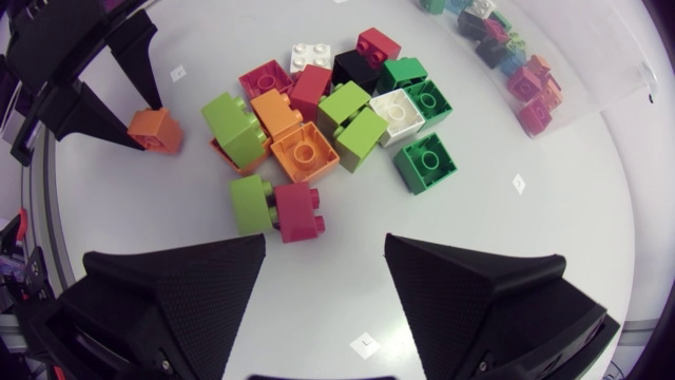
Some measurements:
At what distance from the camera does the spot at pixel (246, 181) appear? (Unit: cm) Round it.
Looks like 13 cm.
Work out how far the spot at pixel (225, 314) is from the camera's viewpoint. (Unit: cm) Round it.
The depth is 7 cm.
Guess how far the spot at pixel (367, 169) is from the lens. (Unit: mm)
It's about 169 mm away.
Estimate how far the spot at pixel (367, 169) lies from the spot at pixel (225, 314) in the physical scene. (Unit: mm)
The distance is about 130 mm.
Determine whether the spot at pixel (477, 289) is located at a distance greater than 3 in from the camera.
no
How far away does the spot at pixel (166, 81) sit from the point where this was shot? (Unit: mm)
Close to 183 mm.
